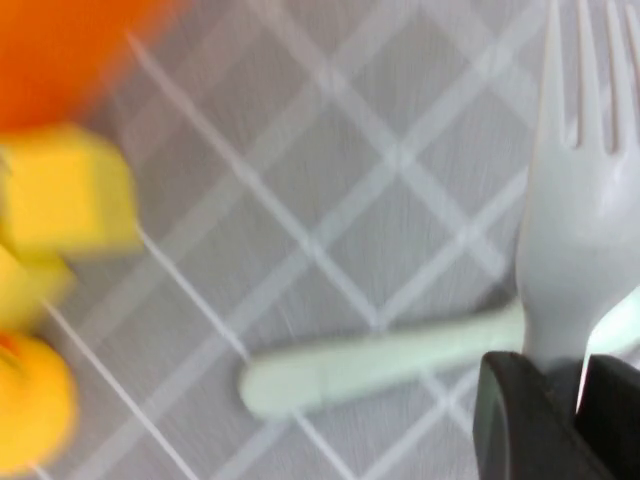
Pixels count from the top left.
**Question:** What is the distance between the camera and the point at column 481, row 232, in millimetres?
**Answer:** 229 mm.

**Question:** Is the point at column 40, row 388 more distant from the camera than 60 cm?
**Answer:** No.

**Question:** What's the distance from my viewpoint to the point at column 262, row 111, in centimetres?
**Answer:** 23.6 cm.

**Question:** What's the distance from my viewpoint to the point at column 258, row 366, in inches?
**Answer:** 9.3 in.

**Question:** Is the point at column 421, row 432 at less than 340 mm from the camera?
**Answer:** Yes.

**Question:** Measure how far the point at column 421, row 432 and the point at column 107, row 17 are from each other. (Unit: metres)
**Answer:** 0.190 m.

